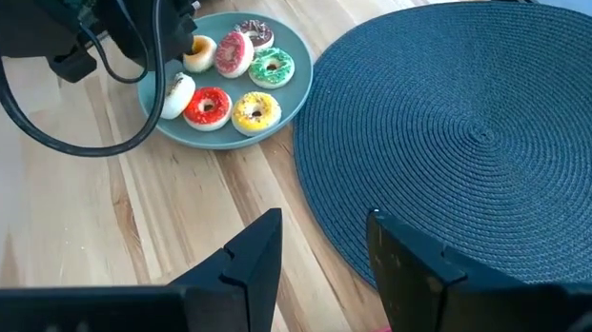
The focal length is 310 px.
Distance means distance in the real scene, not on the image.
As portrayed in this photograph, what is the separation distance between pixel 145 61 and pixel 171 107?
0.226 feet

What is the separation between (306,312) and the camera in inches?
9.48

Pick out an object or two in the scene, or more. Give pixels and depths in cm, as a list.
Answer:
- round dark woven mat [464,138]: 30.7 cm

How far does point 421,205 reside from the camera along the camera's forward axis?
0.277 m

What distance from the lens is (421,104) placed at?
327mm

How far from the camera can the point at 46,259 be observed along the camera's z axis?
0.864ft

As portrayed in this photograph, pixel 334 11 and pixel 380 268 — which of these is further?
pixel 334 11

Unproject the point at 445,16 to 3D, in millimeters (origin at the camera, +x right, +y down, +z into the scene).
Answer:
(187, -187, 383)

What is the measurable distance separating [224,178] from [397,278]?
0.237m

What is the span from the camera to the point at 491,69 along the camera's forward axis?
0.344 m

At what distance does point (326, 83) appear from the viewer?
34.3 centimetres

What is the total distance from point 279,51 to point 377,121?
131 millimetres

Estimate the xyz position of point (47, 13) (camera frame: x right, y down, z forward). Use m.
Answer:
(-0.135, -0.083, 0.166)

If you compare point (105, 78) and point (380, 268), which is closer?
point (380, 268)

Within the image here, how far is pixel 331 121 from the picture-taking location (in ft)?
1.050

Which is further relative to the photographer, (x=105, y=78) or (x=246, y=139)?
(x=105, y=78)

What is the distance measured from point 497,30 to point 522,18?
0.114ft

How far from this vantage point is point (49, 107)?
1.109ft
